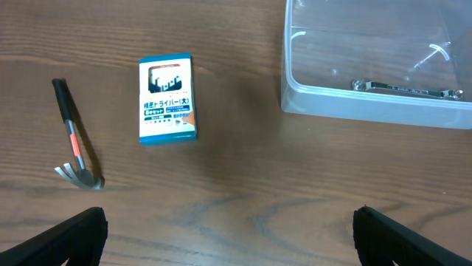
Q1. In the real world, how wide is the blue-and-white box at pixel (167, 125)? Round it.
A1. ~8 centimeters

